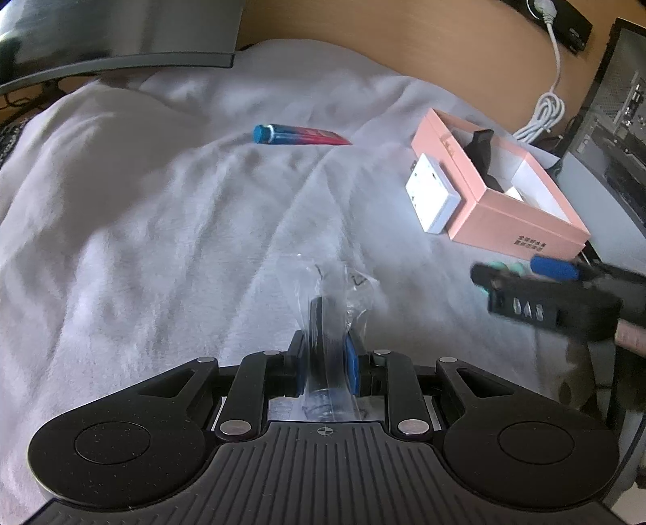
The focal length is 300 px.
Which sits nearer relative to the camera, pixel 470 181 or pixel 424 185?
pixel 470 181

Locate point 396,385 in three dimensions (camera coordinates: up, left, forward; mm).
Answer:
(-32, -20, 77)

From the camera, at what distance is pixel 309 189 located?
0.874 feet

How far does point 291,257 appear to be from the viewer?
0.206 m

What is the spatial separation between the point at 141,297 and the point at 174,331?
0.109 feet

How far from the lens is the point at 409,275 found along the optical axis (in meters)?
0.227

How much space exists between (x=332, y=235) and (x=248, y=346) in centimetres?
11.2

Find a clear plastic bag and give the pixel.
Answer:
[331, 290]

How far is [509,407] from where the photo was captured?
61mm

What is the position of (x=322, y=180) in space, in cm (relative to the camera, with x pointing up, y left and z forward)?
(8.4, 0.0, 27.8)

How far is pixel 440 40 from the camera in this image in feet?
1.088

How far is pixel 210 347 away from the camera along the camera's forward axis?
15.5cm

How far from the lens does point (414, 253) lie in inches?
9.68

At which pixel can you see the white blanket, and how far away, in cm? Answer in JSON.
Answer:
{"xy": [141, 226], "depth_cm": 19.5}

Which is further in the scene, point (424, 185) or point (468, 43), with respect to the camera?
point (468, 43)

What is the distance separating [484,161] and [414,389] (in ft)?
1.292

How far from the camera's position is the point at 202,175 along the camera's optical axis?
0.242 metres

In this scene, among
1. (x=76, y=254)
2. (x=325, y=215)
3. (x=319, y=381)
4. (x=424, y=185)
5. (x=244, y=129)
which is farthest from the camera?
(x=244, y=129)

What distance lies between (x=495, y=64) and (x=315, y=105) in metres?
0.316
